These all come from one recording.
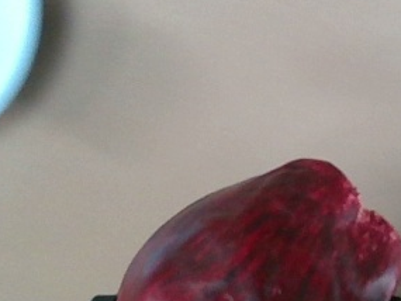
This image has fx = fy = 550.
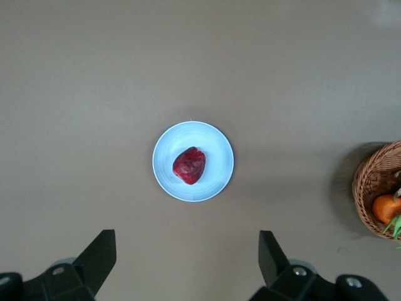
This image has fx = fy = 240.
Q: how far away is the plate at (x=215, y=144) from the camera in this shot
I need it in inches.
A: ~23.9 in
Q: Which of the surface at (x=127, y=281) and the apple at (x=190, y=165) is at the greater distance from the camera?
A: the surface at (x=127, y=281)
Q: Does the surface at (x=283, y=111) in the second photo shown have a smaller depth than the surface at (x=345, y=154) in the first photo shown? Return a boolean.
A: false
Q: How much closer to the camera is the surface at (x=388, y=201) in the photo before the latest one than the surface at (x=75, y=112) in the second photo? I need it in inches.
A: 10.1 in
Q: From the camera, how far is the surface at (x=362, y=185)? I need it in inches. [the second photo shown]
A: ~22.0 in
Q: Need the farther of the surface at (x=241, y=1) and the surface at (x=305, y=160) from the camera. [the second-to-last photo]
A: the surface at (x=241, y=1)
